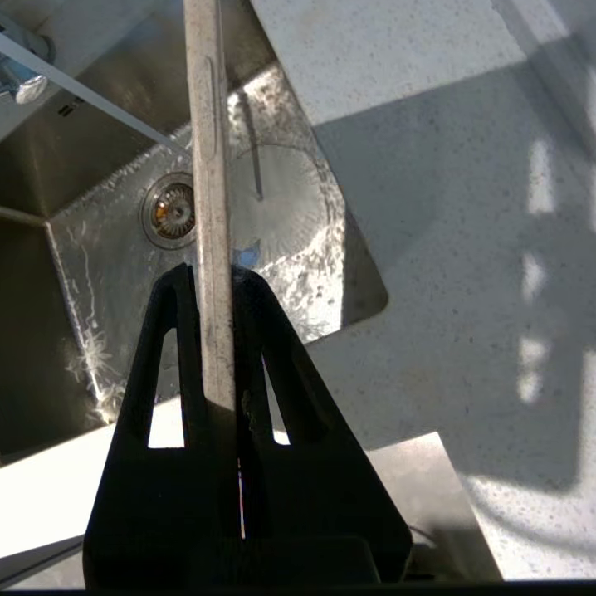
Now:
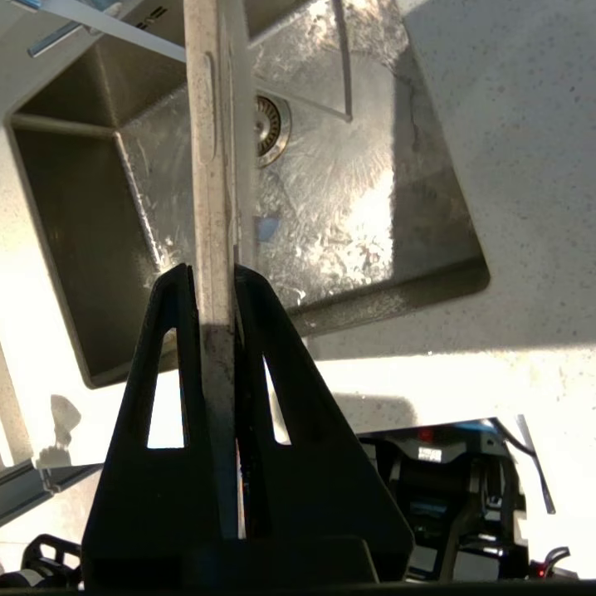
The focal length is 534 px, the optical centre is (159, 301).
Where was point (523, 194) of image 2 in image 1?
[405, 215]
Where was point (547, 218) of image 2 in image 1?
[429, 234]
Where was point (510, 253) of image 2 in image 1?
[402, 270]
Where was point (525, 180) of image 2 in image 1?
[405, 202]
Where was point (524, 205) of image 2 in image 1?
[407, 224]
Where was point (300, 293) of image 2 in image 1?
hidden
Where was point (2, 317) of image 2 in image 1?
out of view
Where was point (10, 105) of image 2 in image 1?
out of view
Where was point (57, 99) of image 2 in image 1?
out of view
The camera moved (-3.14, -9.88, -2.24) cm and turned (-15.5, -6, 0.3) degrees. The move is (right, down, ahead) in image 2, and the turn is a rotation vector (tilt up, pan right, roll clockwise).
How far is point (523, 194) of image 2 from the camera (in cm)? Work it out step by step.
In image 1: (405, 215)
Lens distortion: small
Corrected for the turn = (405, 215) rotated by (15.5, 6, -0.3) degrees = (502, 44)
Parallax in y = 44 − 194 = -150 px
Pixels from centre = 44 − 301 = -257 px
Depth = (focal length × move down − pixels from centre × move ahead) ÷ parallax = (534 × (-9.88) − (-257) × (-2.24)) ÷ (-150) = (-5275.92 − 575.68) ÷ (-150) = -5851.6 ÷ (-150) = 39.0 cm
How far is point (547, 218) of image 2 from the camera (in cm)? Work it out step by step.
In image 1: (429, 234)
Lens distortion: too large to triangulate
Depth by eye ≈ 38.2 cm
